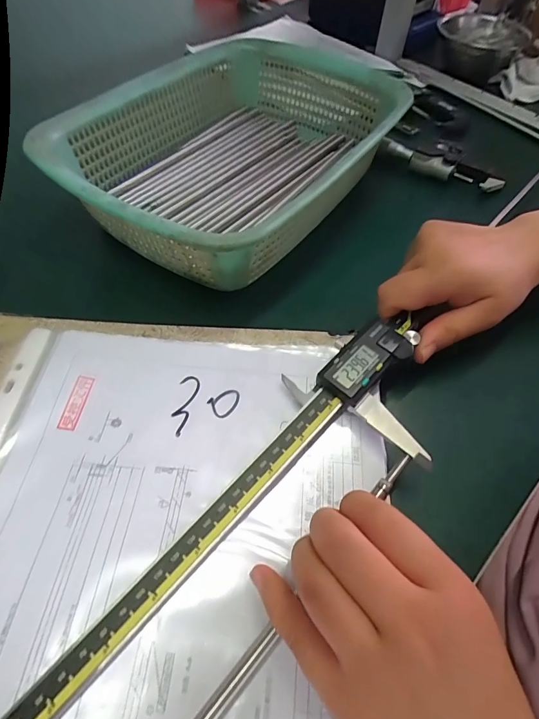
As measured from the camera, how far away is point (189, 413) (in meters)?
0.229

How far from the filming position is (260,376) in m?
0.243

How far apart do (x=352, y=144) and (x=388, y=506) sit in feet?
1.203

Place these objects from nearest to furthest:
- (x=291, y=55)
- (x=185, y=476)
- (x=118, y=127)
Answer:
(x=185, y=476) → (x=118, y=127) → (x=291, y=55)

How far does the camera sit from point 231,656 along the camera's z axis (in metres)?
0.165

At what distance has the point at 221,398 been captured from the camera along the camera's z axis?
23.5 centimetres

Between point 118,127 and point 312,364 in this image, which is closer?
point 312,364

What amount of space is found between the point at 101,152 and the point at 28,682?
363 mm

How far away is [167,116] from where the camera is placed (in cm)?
36.2

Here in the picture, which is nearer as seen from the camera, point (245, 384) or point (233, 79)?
point (245, 384)

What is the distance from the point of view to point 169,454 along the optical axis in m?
0.214

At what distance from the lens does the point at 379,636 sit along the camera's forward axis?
0.432ft

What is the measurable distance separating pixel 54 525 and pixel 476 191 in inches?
17.64

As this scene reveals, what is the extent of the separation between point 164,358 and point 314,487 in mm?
125

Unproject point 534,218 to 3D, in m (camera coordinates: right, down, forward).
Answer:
(0.186, -0.098, 0.262)

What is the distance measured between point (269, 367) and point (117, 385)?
3.82 inches

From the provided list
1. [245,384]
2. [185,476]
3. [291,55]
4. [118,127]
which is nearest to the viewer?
[185,476]

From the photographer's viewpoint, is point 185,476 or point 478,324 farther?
point 478,324

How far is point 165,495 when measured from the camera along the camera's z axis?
0.664 ft

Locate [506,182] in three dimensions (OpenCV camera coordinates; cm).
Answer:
(24.2, -18.1, 38.2)

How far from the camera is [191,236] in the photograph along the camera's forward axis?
226 mm

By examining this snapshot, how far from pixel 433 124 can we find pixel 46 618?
0.566 meters

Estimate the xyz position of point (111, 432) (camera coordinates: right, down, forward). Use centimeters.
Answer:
(-9.3, 4.3, 22.1)
